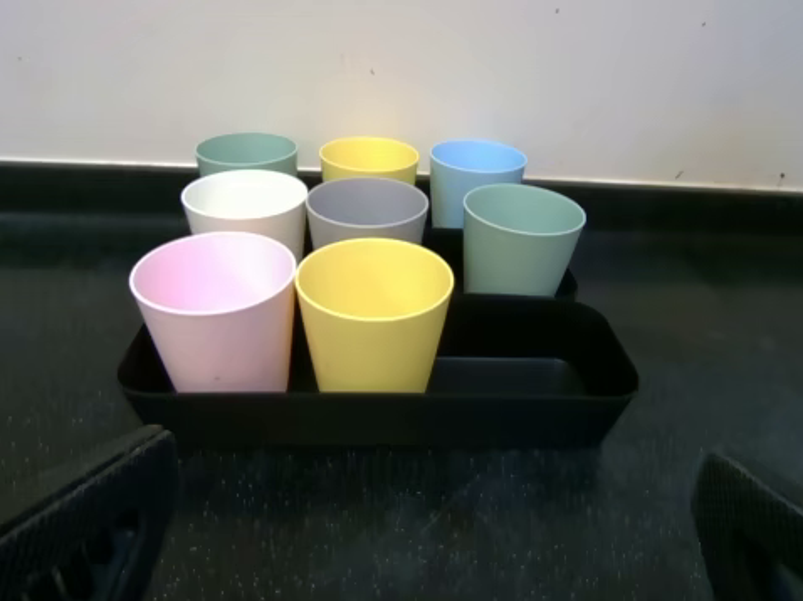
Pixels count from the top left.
- From the camera's viewpoint, would 'go left of the pink cup at 212,279' be a good hint for finding the blue cup at 489,158?
- no
- Which way would a fan aimed from the blue cup at 489,158 at the grey cup at 358,207 push the air, right or left as seen by the camera?
- left
- Which way should the camera pan to push the black tray at 533,376 out of the frame as quickly as possible: left or right?
- left
- Should a centred tool travel towards or away from the left side of the frame to grab the pink cup at 212,279?
- towards
